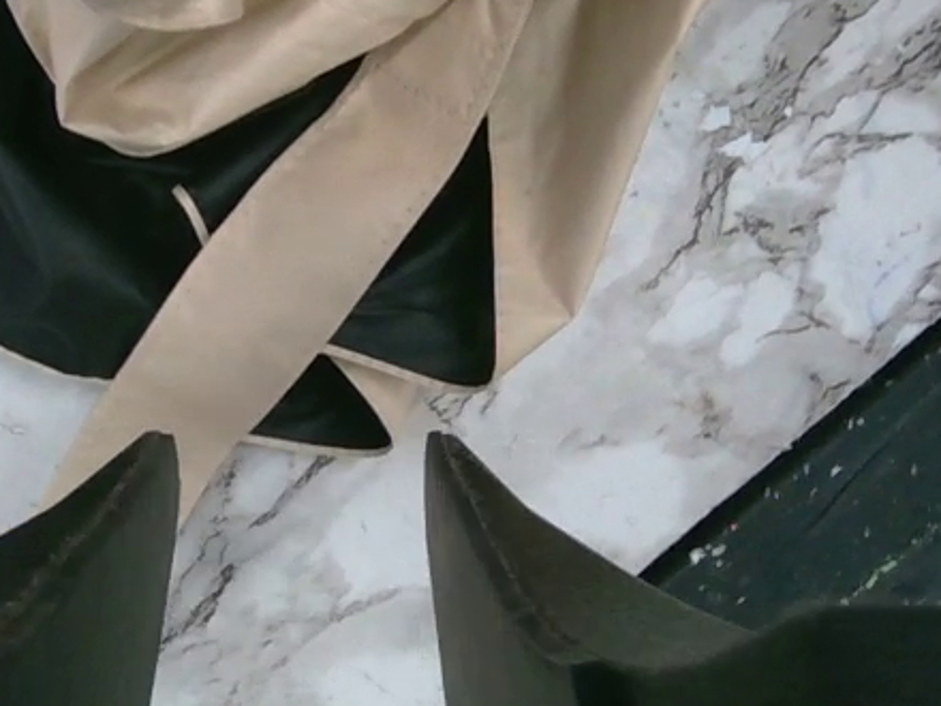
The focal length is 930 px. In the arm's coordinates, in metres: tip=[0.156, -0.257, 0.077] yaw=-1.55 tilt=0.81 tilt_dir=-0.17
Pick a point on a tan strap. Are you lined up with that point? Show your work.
Tan strap: at (287, 264)
Spot straight below the gripper: (265, 409)
Gap right in the image ≈ 0.003 m
Gap up in the image ≈ 0.030 m
Image right, in the arm's axes = (cos(yaw), sin(yaw)) = (cos(-1.55), sin(-1.55)) = (0.021, -1.000)
Image up, in the arm's axes = (-sin(yaw), cos(yaw)) = (1.000, 0.021)
Move = gap right × image right + gap up × image up = 0.003 × (0.021, -1.000) + 0.030 × (1.000, 0.021) = (0.030, -0.002) m
Target = tip + move = (0.156, -0.257) + (0.030, -0.002) = (0.186, -0.259) m
Distance to move = √(0.030² + (-0.002)²) = 0.030 m
Lined up (within 0.02 m)? 0.030 ≥ 0.02, so no
